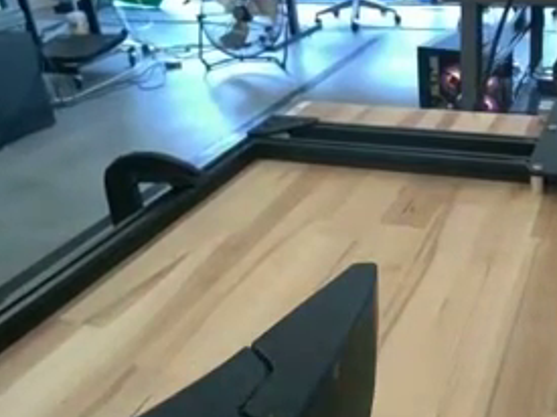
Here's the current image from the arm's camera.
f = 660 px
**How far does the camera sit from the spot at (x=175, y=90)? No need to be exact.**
392 cm

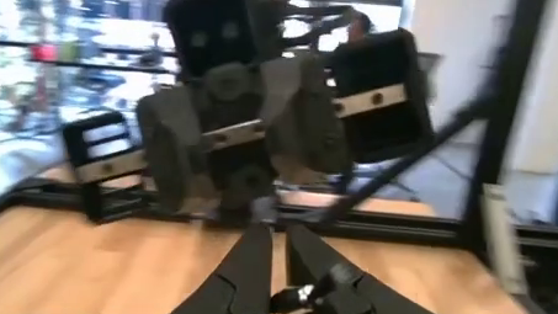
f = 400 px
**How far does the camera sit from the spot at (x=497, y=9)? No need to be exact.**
373 cm

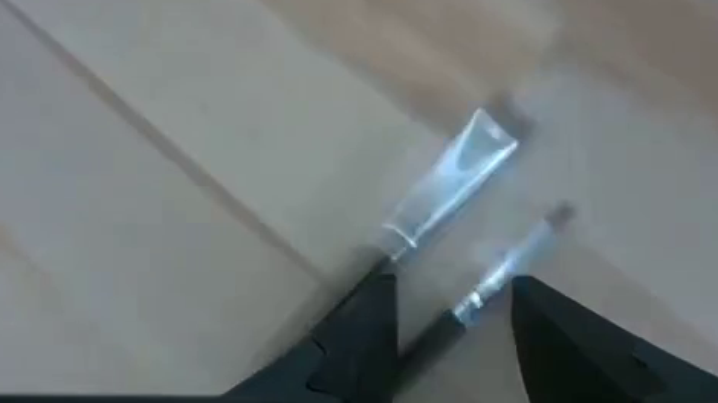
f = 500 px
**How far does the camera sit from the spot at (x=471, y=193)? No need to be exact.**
11 cm

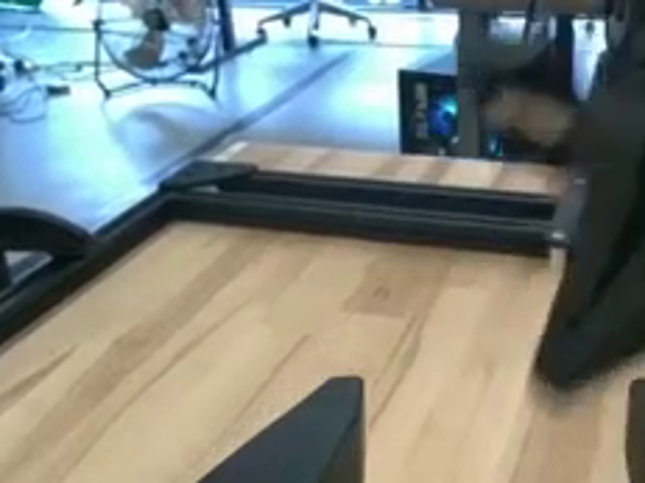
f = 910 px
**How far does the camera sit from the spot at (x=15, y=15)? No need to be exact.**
475 cm

